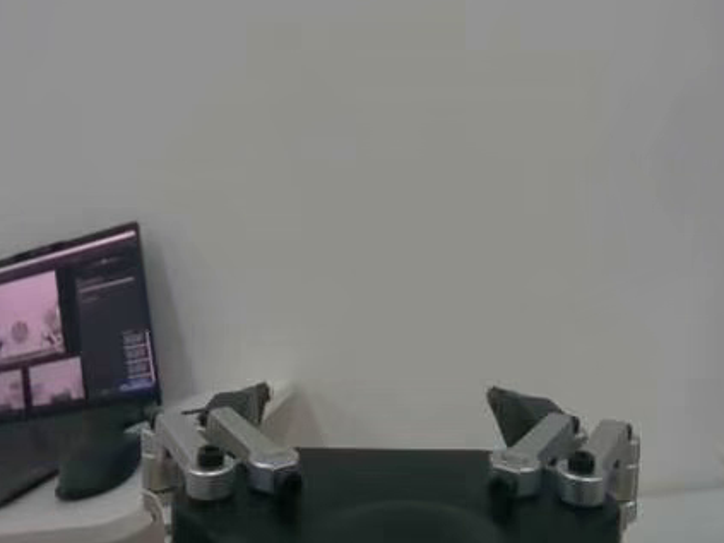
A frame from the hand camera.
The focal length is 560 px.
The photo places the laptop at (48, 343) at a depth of 82 cm.
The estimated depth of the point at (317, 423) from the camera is 76 cm.
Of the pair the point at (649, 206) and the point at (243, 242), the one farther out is the point at (243, 242).
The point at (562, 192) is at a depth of 65 cm.
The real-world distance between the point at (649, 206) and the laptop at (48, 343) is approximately 82 cm.
